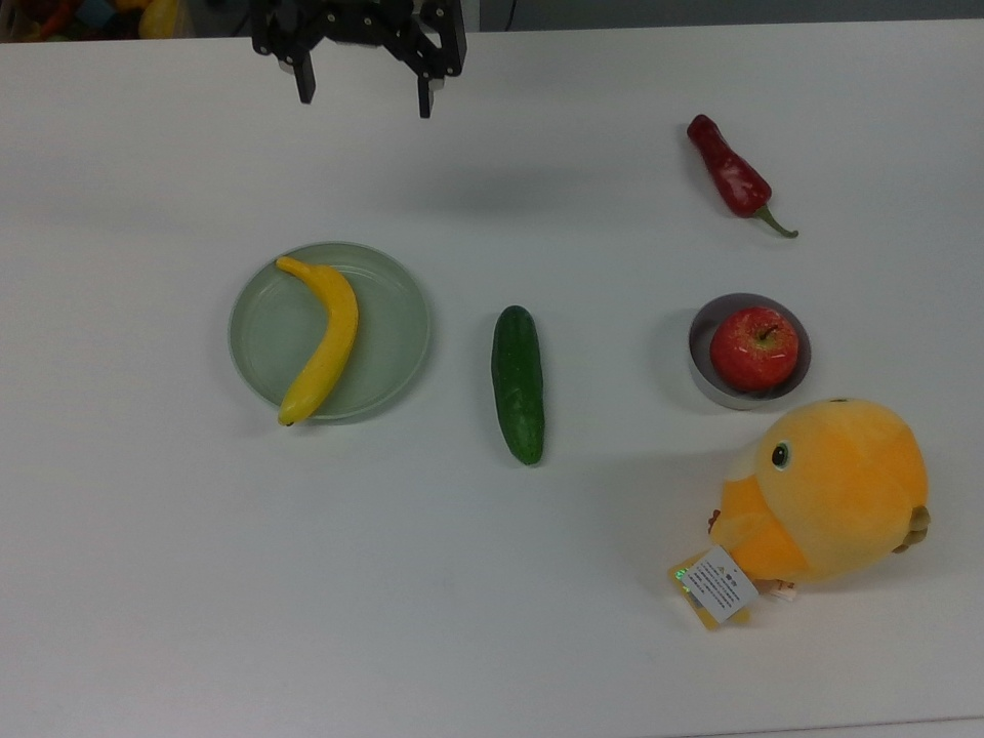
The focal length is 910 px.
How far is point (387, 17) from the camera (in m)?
0.620
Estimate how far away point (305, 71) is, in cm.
68.4
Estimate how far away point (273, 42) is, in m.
0.656
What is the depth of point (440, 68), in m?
0.656
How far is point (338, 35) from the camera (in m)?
0.640
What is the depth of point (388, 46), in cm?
63.4
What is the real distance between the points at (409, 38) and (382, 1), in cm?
3.7
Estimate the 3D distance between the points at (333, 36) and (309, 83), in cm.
6.4
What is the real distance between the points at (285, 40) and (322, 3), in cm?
5.5
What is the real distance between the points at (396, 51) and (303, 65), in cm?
8.2
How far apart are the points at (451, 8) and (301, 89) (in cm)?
14.1
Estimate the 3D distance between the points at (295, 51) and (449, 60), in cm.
11.2
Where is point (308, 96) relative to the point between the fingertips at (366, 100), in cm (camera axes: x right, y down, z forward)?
-4.4, -0.2, -0.5
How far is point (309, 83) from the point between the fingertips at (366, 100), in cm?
4.5
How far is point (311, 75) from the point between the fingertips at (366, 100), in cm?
4.6
